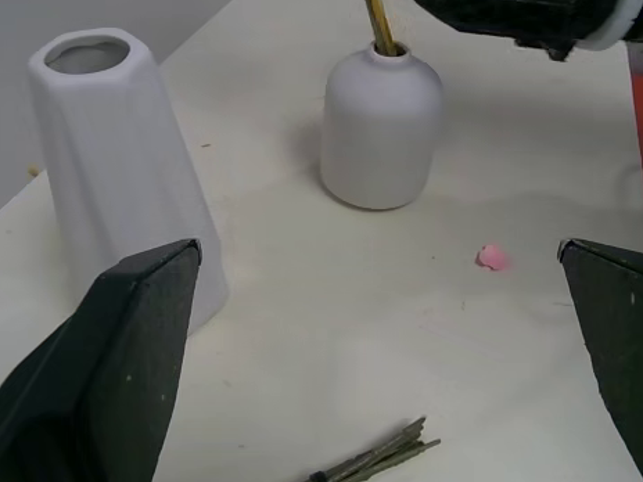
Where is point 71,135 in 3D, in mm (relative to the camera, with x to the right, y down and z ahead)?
(-87, -37, 190)

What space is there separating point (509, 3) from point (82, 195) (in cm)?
20.8

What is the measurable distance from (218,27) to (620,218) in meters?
0.372

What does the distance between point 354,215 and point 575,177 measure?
0.526 feet

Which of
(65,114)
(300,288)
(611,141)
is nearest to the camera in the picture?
(65,114)

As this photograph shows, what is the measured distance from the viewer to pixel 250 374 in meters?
0.262

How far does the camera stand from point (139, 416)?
0.243 ft

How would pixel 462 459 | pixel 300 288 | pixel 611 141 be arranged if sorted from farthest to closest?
pixel 611 141
pixel 300 288
pixel 462 459

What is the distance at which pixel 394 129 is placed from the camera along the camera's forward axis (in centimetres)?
29.4

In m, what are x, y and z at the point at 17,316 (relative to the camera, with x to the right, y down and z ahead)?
(-0.153, 0.038, 0.278)

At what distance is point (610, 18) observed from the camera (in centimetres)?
26.9

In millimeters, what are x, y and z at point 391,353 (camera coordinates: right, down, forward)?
(34, 56, 272)

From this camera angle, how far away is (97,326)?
6.9cm

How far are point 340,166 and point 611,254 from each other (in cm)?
23.9

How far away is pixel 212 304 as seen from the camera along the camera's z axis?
0.275m

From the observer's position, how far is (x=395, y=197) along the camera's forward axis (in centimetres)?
32.9

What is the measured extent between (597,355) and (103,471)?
76 mm

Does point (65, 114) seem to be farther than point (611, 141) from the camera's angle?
No

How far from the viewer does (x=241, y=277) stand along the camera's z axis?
0.990ft

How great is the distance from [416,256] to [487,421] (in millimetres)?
101

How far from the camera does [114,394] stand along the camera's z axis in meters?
0.067

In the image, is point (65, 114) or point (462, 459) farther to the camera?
point (462, 459)
